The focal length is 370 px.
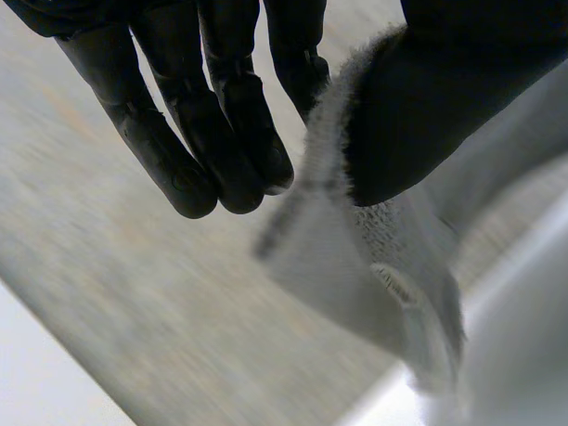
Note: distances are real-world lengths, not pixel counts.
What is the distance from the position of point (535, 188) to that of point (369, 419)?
1.411 ft

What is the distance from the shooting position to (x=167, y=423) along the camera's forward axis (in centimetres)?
52.0

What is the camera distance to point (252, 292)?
53.4cm

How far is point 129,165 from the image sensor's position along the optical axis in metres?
0.522

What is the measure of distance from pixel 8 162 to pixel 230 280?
0.358 meters

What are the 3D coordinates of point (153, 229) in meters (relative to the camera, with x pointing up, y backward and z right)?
(-0.024, -0.524, -0.188)

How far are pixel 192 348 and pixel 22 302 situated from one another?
0.247m

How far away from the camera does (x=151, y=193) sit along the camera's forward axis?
525 millimetres

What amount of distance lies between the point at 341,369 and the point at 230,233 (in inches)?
10.34

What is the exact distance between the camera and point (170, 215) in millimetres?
527

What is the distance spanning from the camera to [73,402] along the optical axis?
1.560 ft

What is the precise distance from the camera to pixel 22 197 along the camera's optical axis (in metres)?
0.512

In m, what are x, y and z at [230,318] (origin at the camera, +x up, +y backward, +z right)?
(-0.155, -0.530, -0.078)

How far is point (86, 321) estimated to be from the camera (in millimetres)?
514

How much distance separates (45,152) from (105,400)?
359 millimetres

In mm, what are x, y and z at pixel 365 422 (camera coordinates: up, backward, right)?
(-297, -509, 115)

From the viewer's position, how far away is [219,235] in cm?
53.2

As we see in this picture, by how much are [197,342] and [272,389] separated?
0.431ft
